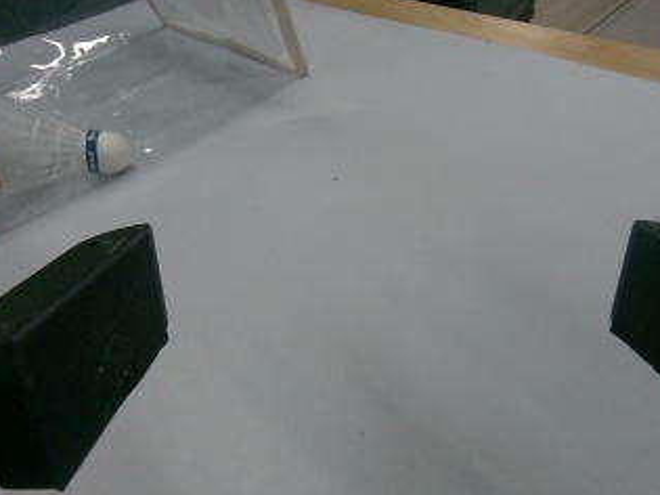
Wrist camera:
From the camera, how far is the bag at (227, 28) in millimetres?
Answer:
378 millimetres
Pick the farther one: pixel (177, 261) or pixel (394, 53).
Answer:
pixel (394, 53)
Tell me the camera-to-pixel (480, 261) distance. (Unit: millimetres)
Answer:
208 millimetres
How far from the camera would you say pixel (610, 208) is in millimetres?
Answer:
221 millimetres
